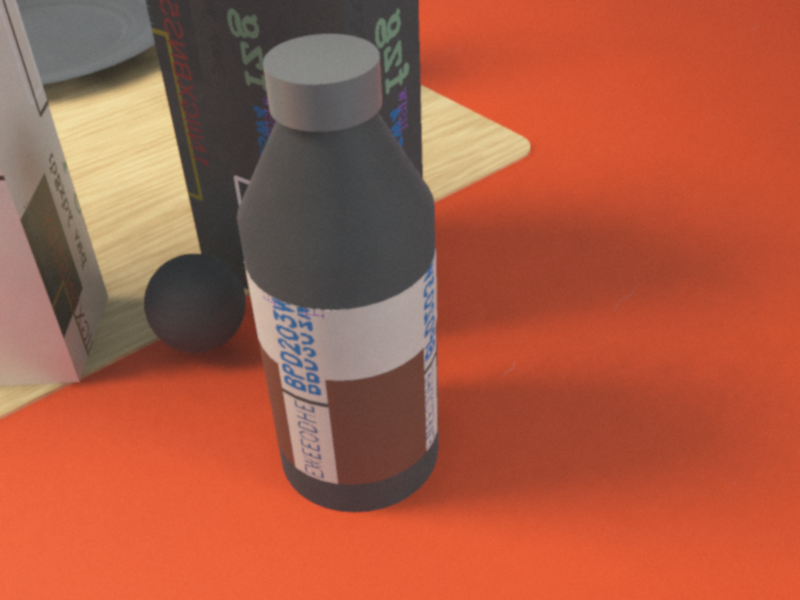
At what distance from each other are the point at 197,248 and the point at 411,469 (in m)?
0.176

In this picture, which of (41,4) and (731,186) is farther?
(41,4)

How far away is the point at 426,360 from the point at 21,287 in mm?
153

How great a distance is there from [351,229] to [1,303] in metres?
0.163

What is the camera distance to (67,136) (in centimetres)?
51.4

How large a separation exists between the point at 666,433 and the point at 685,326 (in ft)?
0.202

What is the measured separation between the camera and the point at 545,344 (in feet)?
1.208

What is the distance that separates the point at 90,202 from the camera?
46.0 centimetres

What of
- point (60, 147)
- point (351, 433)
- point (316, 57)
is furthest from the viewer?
point (60, 147)

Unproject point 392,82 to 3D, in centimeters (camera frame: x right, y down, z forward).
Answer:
(-0.3, -7.6, 31.5)

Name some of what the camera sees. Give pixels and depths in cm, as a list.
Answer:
- ball (194, 302): 34.3 cm

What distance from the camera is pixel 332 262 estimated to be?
0.789 feet

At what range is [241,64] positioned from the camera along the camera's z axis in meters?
0.321

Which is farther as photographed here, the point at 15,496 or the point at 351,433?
the point at 15,496

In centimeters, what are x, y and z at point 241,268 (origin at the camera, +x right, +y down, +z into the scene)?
(-6.9, -1.4, 39.3)

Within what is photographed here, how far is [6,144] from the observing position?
301 mm

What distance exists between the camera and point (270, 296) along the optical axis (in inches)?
10.07

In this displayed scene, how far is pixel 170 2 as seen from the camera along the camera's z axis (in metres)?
0.325
